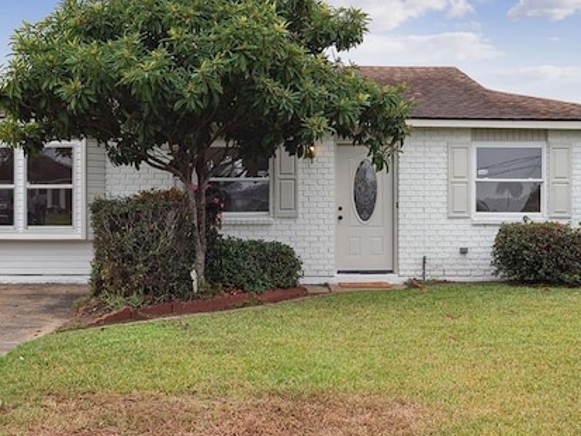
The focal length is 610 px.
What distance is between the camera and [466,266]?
1082 centimetres

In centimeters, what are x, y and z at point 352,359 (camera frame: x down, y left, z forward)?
(124, -54, 538)

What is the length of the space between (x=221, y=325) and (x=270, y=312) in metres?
0.99

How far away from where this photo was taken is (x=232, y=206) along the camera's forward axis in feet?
35.4

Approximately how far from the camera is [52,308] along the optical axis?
8.43 m

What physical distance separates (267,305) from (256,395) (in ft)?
13.1

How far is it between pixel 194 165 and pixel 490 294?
4.70 meters

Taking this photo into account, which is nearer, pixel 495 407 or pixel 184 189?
pixel 495 407

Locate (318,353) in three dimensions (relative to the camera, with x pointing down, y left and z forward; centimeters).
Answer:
(123, -25, 556)

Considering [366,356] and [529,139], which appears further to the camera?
[529,139]

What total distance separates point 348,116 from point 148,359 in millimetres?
3842

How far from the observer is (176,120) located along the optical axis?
25.5ft

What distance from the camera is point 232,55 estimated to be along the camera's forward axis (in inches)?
267

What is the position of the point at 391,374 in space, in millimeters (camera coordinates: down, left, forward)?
(1253, -810, 4912)

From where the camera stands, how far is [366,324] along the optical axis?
6.94 m

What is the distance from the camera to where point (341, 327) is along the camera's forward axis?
22.4 feet

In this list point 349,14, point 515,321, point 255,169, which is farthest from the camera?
point 255,169

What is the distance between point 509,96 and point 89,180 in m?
8.10

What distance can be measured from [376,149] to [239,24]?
264cm

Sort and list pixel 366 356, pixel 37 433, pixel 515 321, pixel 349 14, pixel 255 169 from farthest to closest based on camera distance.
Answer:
pixel 255 169, pixel 349 14, pixel 515 321, pixel 366 356, pixel 37 433

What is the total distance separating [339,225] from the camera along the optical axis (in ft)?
35.9

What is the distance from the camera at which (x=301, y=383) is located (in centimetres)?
466

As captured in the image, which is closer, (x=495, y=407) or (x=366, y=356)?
(x=495, y=407)
